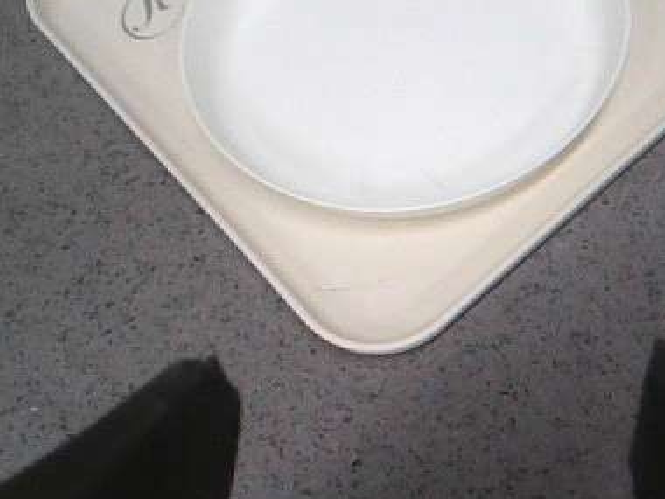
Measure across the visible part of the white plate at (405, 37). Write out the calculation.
Actual span ~ 18.3 cm
Edge pixels: (182, 39), (627, 39)
Span in pixels = 627 - 182 = 445 px
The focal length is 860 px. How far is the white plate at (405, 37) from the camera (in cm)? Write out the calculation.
Distance = focal length * actual span / span in pixels = 860 * 18.3 / 445 = 35.4 cm
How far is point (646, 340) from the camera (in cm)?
29.7
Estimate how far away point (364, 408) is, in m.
0.29
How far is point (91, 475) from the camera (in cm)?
8.2
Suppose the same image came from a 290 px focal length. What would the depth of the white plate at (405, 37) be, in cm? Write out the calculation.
Distance = focal length * actual span / span in pixels = 290 * 18.3 / 445 = 11.9 cm
